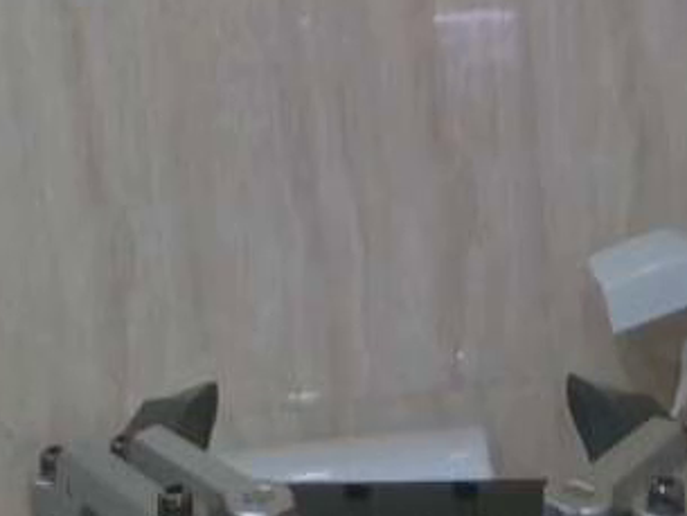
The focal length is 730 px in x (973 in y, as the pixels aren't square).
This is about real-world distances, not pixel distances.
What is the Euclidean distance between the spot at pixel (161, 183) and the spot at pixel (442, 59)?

about 0.334 m

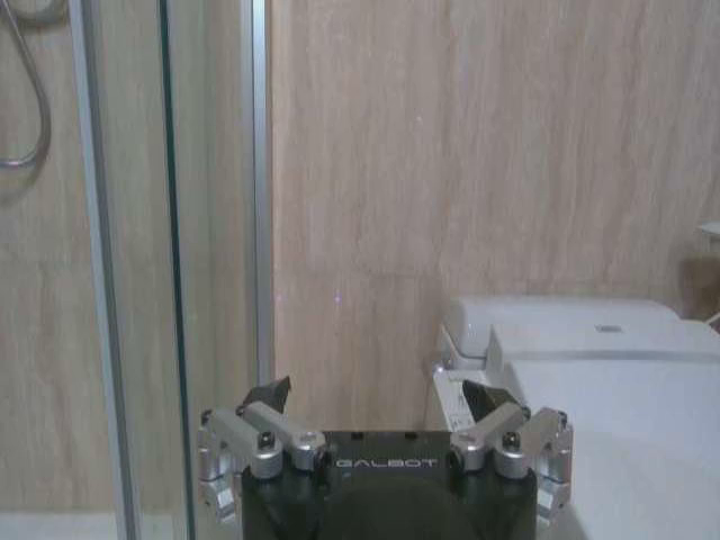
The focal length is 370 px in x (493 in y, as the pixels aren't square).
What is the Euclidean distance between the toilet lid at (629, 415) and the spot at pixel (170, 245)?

about 0.567 m

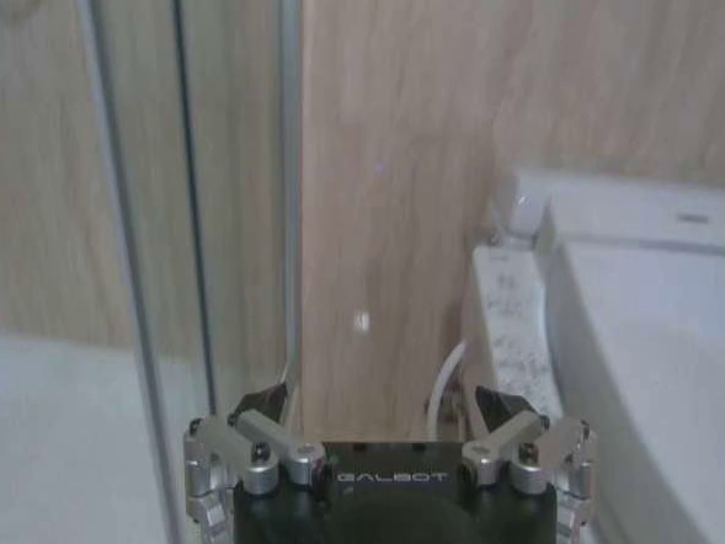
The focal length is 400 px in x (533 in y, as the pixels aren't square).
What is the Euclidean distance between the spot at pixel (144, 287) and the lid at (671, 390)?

about 0.509 m

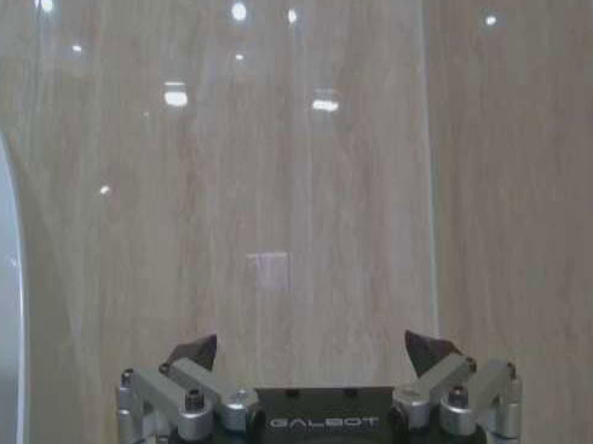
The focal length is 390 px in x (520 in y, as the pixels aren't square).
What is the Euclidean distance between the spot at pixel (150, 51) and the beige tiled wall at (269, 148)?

about 0.206 m

